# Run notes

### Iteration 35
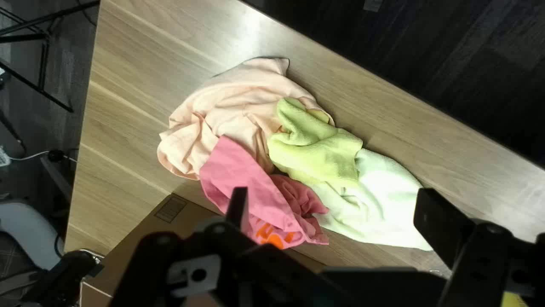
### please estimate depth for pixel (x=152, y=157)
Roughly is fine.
0.69 m

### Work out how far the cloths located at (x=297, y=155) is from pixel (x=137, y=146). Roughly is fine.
0.39 m


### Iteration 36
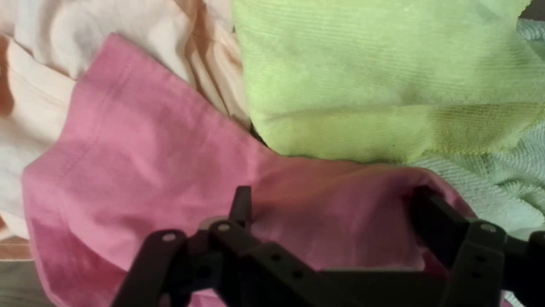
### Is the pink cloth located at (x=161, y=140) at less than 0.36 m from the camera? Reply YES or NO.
YES

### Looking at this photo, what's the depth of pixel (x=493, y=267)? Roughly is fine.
0.09 m

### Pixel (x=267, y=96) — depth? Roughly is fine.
0.15 m

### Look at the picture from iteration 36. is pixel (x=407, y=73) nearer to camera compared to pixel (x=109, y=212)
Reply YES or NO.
YES

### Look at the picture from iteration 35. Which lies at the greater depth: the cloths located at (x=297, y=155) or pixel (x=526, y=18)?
pixel (x=526, y=18)


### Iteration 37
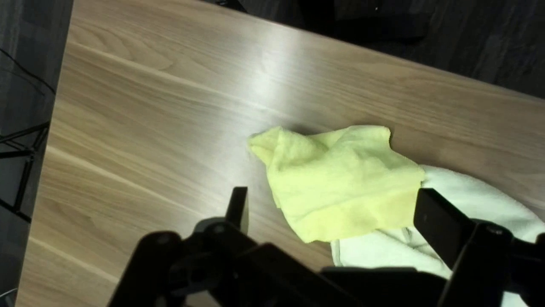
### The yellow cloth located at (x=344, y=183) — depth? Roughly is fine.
0.32 m

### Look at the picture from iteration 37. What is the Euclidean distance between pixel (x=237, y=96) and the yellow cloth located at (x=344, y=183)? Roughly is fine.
0.20 m

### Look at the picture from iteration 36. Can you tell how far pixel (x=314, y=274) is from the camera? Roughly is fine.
0.08 m

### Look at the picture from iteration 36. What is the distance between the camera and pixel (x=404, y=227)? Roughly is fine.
0.15 m

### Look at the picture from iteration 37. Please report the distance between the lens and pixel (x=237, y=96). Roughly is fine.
0.43 m

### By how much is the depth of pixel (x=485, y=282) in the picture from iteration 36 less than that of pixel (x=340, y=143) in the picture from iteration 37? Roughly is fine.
0.26 m

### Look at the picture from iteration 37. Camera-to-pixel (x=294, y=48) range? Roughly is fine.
0.40 m

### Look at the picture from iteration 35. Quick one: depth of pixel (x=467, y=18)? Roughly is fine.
1.02 m

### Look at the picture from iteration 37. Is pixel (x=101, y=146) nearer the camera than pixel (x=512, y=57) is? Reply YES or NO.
YES

